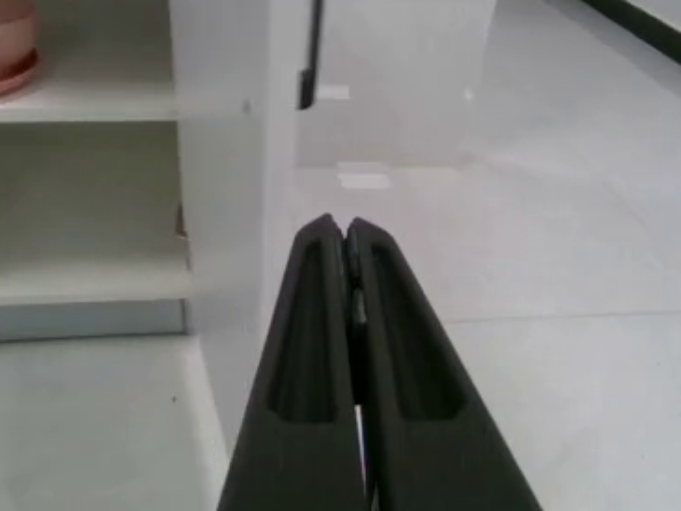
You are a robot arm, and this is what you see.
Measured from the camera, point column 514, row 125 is 5.0 feet away.
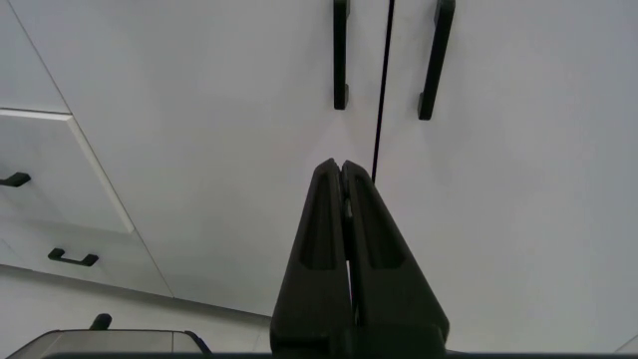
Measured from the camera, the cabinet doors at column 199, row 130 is 1.3 feet away.
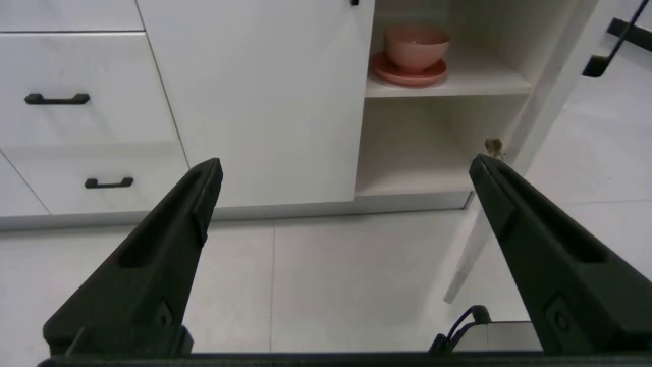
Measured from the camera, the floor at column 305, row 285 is 2.7 feet away.
